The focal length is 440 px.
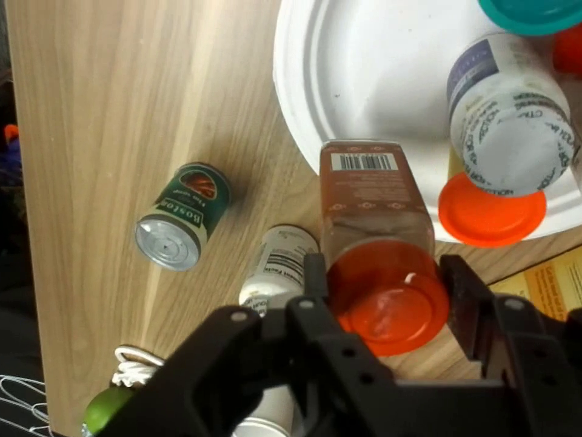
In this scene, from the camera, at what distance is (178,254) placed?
0.950 feet

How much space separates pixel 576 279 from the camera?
0.273 meters

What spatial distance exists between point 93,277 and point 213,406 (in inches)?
15.68

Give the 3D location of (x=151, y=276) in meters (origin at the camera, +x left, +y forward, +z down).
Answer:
(0.132, 0.426, 0.055)

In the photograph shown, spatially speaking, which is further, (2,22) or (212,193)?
(2,22)

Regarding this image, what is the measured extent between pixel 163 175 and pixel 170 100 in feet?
0.216

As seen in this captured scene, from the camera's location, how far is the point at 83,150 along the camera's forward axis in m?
0.342

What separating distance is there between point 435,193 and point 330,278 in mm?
155

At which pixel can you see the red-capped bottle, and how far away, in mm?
(380, 243), 154 mm

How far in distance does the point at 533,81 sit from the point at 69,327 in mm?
541

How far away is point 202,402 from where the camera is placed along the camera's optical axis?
0.297 feet

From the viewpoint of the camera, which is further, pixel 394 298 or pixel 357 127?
pixel 357 127

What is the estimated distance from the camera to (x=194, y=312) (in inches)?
17.66

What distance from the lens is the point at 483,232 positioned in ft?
0.758

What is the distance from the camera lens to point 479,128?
0.167m

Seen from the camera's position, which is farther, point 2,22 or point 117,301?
point 2,22

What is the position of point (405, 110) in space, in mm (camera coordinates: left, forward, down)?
(-66, 256, -63)

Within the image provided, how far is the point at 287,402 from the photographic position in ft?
1.527
